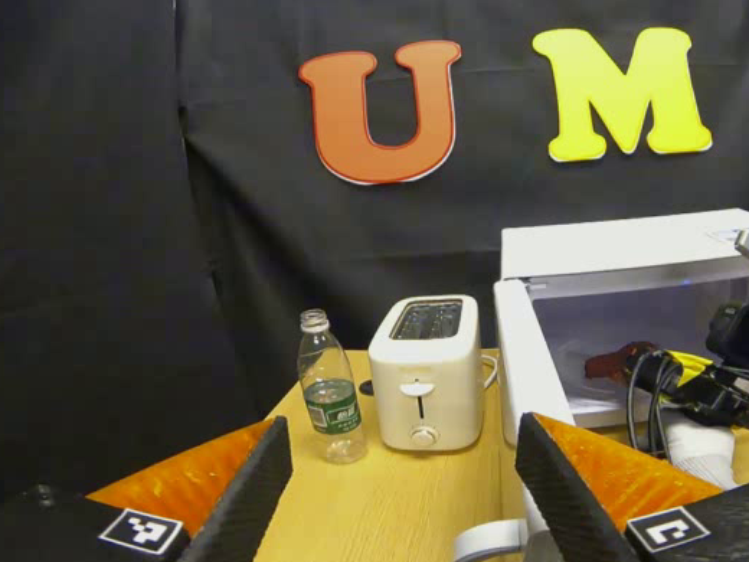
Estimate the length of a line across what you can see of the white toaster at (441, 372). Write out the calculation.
Physical span ~ 11.5 cm
Opposite edges: (372, 377), (480, 370)
Apparent span = sqrt((480 - 372)**2 + (377 - 370)**2) = 108 px
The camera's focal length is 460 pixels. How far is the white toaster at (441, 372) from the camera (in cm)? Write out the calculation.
Depth = focal length * physical span / apparent span = 460 * 11.5 / 108 = 49.0 cm
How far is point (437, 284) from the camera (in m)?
0.84
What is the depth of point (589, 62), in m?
0.78
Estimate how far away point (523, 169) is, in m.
0.82
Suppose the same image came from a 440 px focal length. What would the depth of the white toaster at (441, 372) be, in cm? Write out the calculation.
Depth = focal length * physical span / apparent span = 440 * 11.5 / 108 = 46.9 cm
